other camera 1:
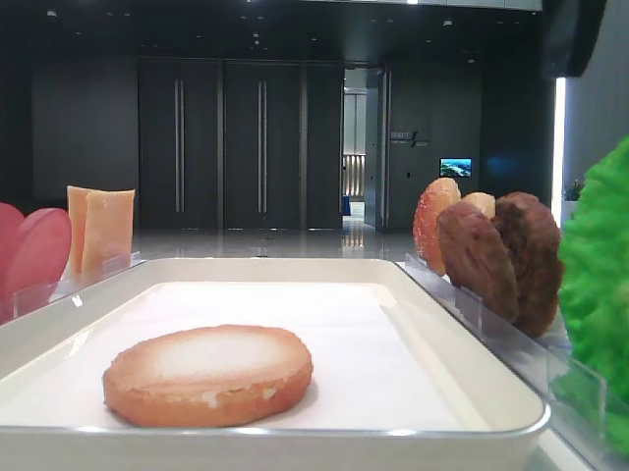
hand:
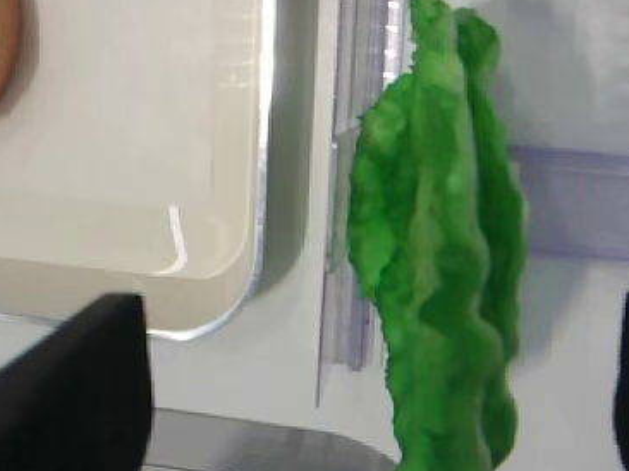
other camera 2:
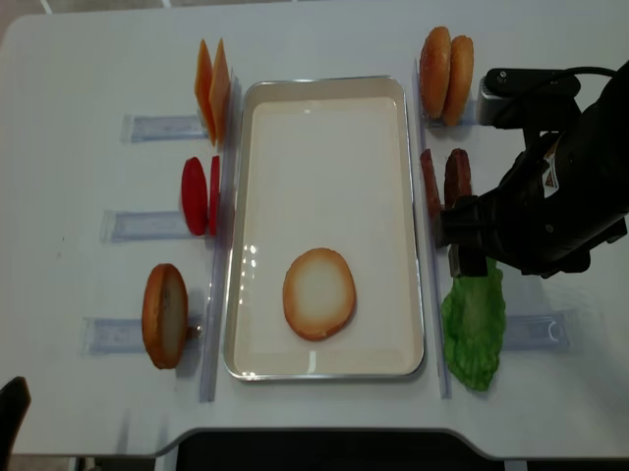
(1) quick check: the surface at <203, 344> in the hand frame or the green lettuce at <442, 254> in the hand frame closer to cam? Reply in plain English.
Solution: Comparing the surface at <203, 344> in the hand frame and the green lettuce at <442, 254> in the hand frame, the smaller distance from the camera belongs to the green lettuce at <442, 254> in the hand frame.
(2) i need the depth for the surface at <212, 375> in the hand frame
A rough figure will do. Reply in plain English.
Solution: Seen from the camera, the surface at <212, 375> in the hand frame lies at a depth of 294 mm.
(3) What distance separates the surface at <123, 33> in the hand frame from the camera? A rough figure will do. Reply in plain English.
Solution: The distance between the lens and the surface at <123, 33> in the hand frame is 265 mm.
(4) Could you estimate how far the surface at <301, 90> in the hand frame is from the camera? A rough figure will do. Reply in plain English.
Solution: From where the picture was taken, the surface at <301, 90> in the hand frame is about 260 mm away.
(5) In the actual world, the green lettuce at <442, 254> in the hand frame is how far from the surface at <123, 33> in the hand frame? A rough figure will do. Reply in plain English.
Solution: Between the green lettuce at <442, 254> in the hand frame and the surface at <123, 33> in the hand frame, the distance is 168 mm.
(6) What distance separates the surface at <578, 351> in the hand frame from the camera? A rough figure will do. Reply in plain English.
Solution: In camera coordinates, the surface at <578, 351> in the hand frame has a depth of 263 mm.
